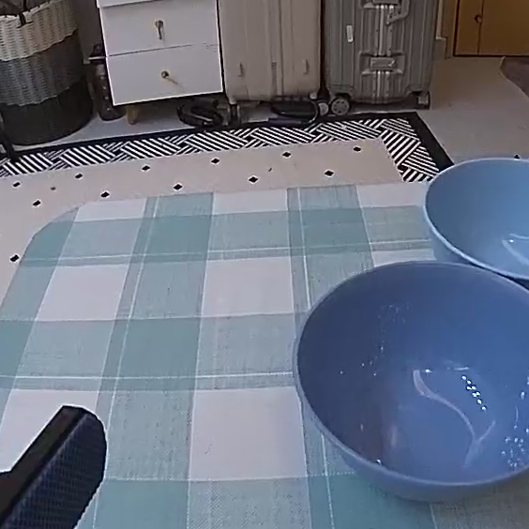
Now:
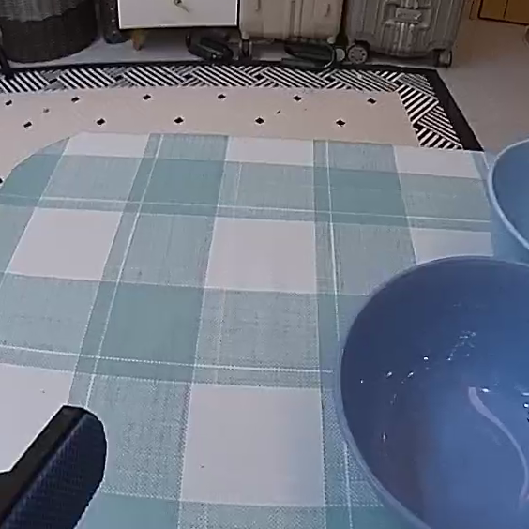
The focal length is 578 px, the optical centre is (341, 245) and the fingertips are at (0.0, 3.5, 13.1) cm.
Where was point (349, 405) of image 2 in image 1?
[308, 382]
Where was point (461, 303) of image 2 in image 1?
[398, 301]
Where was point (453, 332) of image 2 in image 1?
[395, 325]
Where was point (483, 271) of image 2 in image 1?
[411, 272]
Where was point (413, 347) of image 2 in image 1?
[361, 339]
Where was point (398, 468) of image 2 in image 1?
[364, 438]
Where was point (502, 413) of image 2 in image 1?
[442, 388]
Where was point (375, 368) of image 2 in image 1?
[333, 361]
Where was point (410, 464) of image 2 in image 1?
[376, 436]
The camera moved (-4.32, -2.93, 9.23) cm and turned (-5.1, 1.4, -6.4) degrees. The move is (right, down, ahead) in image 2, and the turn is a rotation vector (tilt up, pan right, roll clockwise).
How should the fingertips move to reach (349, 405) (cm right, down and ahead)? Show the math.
Match in image 1: (308, 382)
Lens distortion: small
Without the rotation = (308, 382) rotated by (5.1, -1.4, 6.4) degrees = (282, 324)
Shift in y = 324 - 405 = -81 px
Pixels from centre = 324 - 245 = 79 px
Depth = (focal length * move down - pixels from centre * move ahead) / shift = (578 * (-2.93) - 79 * 9.23) / (-81) = (-1693.54 - 729.17) / (-81) = -2422.71 / (-81) = 29.9 cm
Right of the camera: about 0.4 cm
Down from the camera: about 8.5 cm
Offset = (right, down, depth) - fingertips = (0.4, 8.5, 29.9) - (0.0, 3.5, 13.1) = (0.4, 5.0, 16.8) cm
Would closing now pinch that exact spot? no
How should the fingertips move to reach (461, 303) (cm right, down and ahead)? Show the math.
Match in image 1: (398, 301)
Lens distortion: small
Without the rotation = (398, 301) rotated by (5.1, -1.4, 6.4) degrees = (380, 255)
Shift in x = 380 - 461 = -81 px
Pixels from centre = 380 - 341 = 39 px
Depth = (focal length * move right - pixels from centre * move ahead) / shift = (578 * (-4.32) - 39 * 9.23) / (-81) = (-2496.96 - 359.97) / (-81) = -2856.93 / (-81) = 35.3 cm
Right of the camera: about 7.5 cm
Down from the camera: about 3.6 cm
Offset = (right, down, depth) - fingertips = (7.5, 3.6, 35.3) - (0.0, 3.5, 13.1) = (7.5, 0.1, 22.2) cm
Would closing now pinch that exact spot? no
